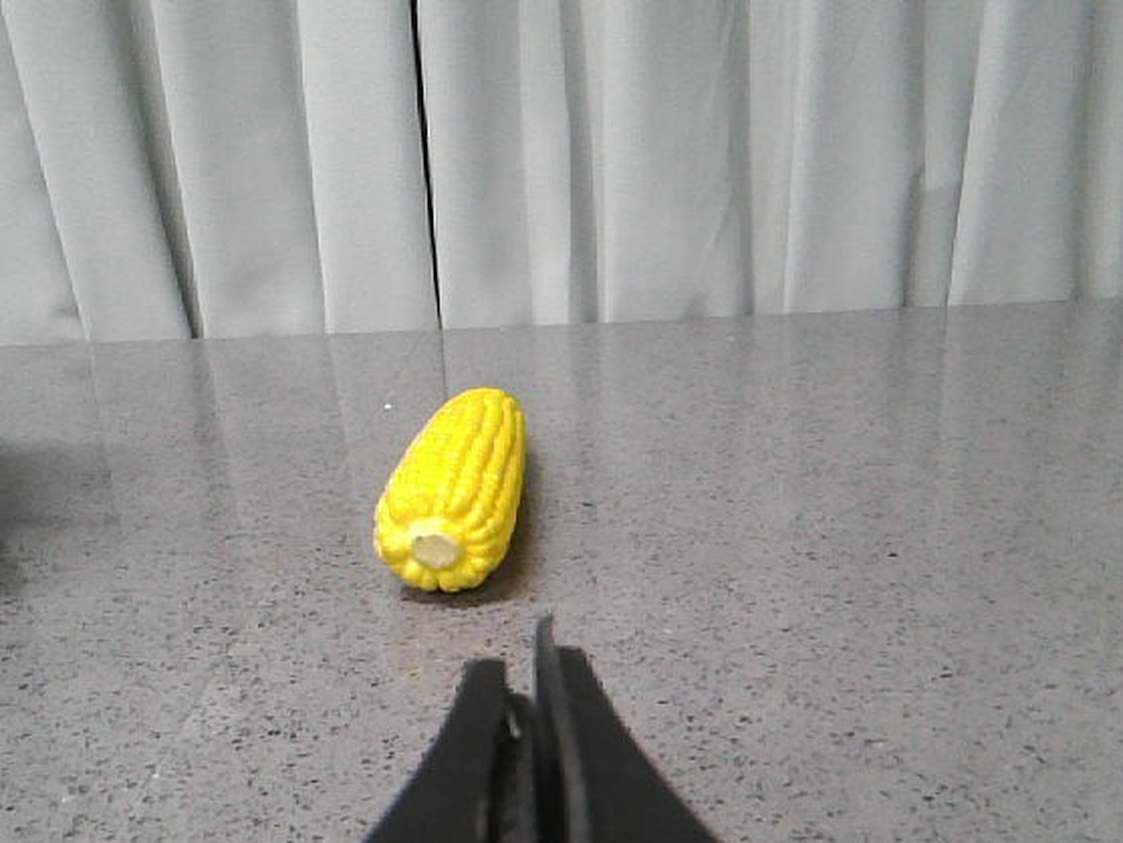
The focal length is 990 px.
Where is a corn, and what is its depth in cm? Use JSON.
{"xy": [450, 499], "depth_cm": 35.2}
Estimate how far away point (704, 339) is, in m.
0.708
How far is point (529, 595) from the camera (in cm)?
36.6
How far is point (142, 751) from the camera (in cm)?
29.0
